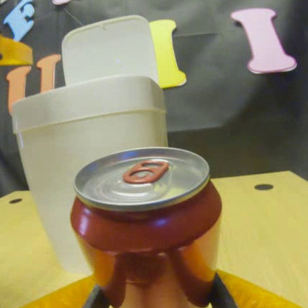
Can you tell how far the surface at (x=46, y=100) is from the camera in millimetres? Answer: Looks like 249 mm.
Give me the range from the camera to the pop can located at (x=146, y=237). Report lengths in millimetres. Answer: Close to 74 mm.
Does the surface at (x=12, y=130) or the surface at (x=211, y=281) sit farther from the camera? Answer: Looks like the surface at (x=12, y=130).
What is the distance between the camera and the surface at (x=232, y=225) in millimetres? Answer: Close to 395 mm.
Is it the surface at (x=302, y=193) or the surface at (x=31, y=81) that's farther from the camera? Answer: My answer is the surface at (x=31, y=81).
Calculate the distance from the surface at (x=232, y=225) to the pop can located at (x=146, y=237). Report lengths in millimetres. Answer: Around 373 mm, point to point.
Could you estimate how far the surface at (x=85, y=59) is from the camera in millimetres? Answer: It's about 424 mm away.
